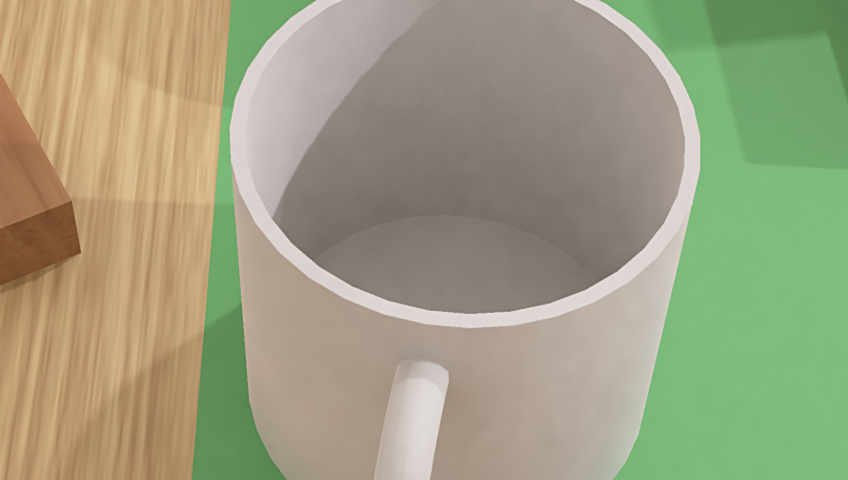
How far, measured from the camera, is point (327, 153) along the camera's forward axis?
433mm

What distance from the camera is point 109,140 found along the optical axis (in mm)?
484

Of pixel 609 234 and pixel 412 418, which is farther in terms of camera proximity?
pixel 609 234

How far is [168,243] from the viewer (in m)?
0.47

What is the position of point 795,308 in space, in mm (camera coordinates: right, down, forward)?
(88, 16, 460)

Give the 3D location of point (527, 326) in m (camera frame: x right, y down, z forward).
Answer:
(0.019, 0.016, 0.352)

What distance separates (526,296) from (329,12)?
93 millimetres

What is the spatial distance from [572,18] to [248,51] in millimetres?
126

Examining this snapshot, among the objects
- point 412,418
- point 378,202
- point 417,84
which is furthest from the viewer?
point 378,202

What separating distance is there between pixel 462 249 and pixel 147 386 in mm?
81

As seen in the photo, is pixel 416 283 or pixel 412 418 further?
pixel 416 283

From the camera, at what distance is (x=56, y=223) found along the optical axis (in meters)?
0.45

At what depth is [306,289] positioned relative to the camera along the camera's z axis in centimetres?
35.9

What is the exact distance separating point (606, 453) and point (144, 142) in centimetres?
14.7

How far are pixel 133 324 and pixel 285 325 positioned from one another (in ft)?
0.28

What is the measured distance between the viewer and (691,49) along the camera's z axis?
0.51 meters

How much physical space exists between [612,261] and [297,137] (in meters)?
0.08

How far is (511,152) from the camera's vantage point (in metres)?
0.45

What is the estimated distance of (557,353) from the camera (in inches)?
14.28

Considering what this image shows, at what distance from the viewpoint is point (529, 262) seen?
1.510ft

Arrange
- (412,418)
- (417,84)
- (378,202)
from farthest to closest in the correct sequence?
1. (378,202)
2. (417,84)
3. (412,418)

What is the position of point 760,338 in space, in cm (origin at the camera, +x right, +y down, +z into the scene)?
(7.9, 2.3, 45.4)
